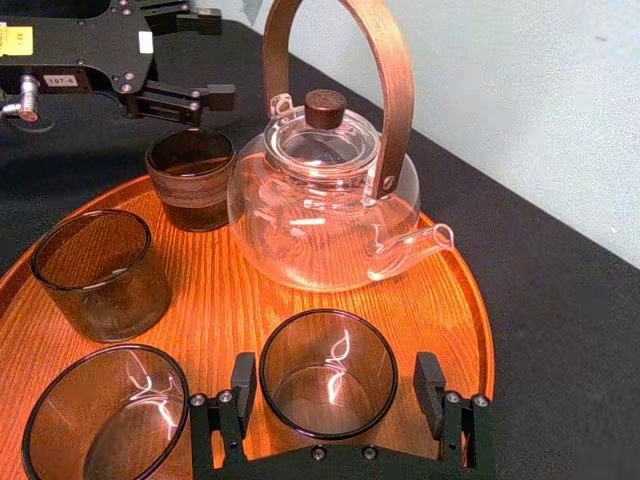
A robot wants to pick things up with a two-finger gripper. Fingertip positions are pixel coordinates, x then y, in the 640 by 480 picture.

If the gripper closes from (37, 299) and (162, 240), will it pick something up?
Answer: Yes

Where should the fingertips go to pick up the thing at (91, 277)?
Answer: [[35, 310], [174, 248]]

